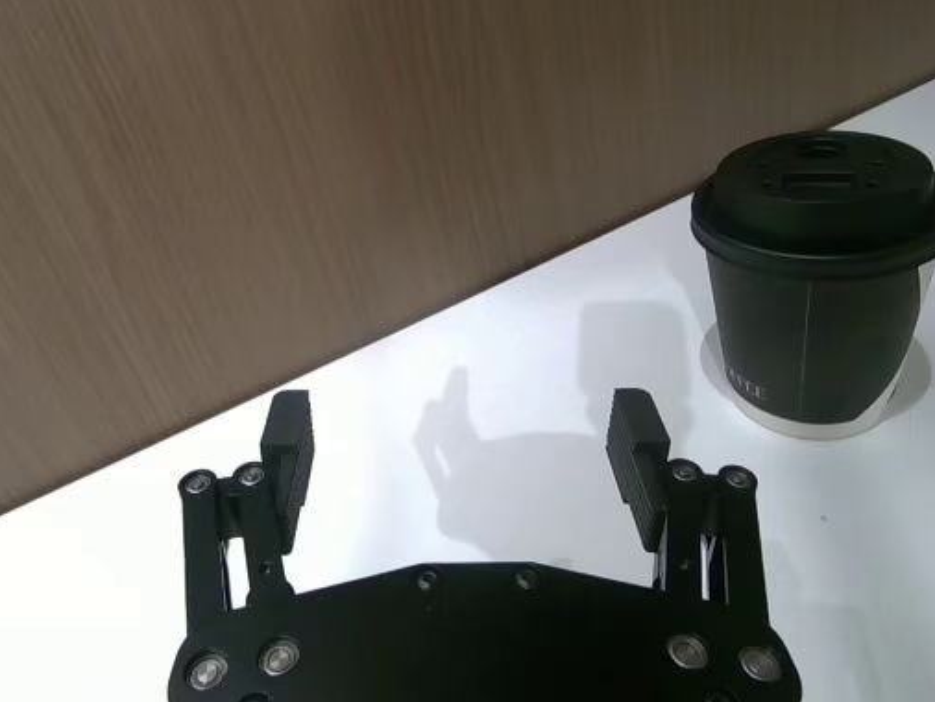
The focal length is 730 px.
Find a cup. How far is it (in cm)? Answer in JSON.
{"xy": [825, 283], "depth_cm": 24.2}
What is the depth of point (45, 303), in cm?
33.3
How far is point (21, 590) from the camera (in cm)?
30.0
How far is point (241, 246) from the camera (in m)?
0.364
